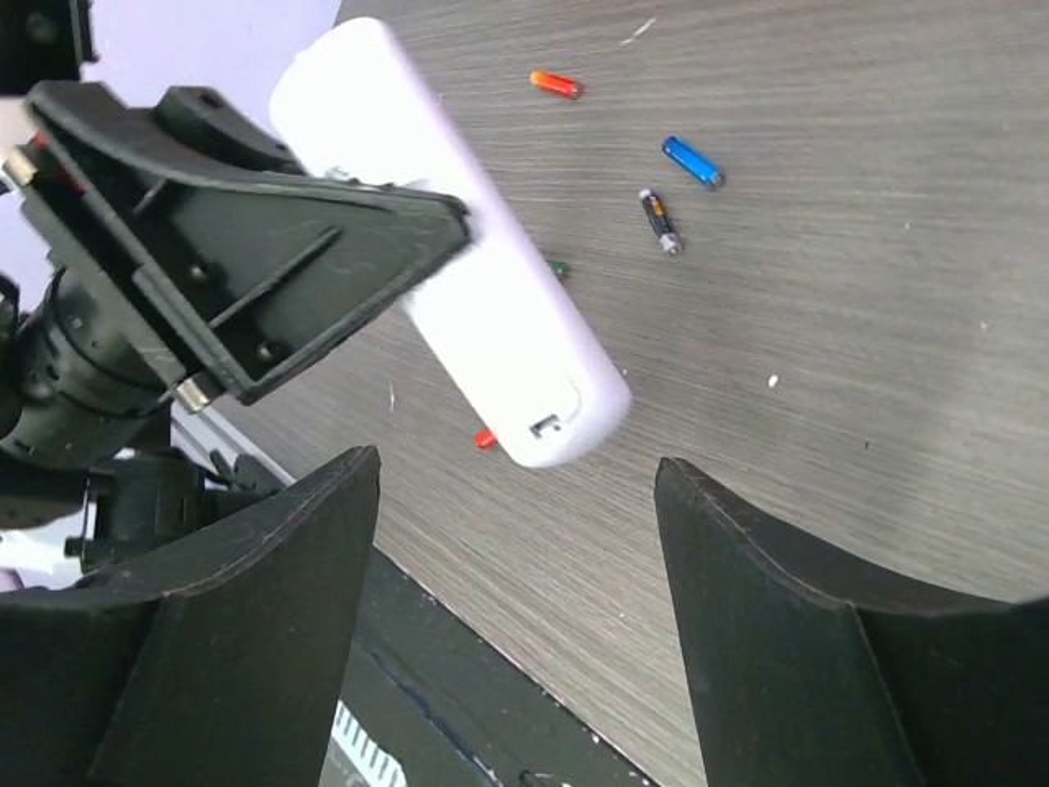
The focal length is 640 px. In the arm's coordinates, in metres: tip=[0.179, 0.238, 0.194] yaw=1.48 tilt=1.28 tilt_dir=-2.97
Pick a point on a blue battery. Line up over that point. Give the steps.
Blue battery: at (694, 163)
Going straight down, the gripper lands at: (786, 530)
Gap right in the image ≈ -0.019 m
Gap up in the image ≈ 0.186 m
Image right, in the arm's axes = (cos(yaw), sin(yaw)) = (cos(1.48), sin(1.48)) = (0.091, 0.996)
Image up, in the arm's axes = (-sin(yaw), cos(yaw)) = (-0.996, 0.091)
Move = gap right * image right + gap up * image up = -0.019 * (0.091, 0.996) + 0.186 * (-0.996, 0.091) = (-0.187, -0.002) m
Goal = tip + move = (0.179, 0.238) + (-0.187, -0.002) = (-0.008, 0.236) m
Distance to move = sqrt((-0.187)^2 + (-0.002)^2) = 0.187 m
Lined up before the move (within 0.02 m)? 0.187 >= 0.02, so no
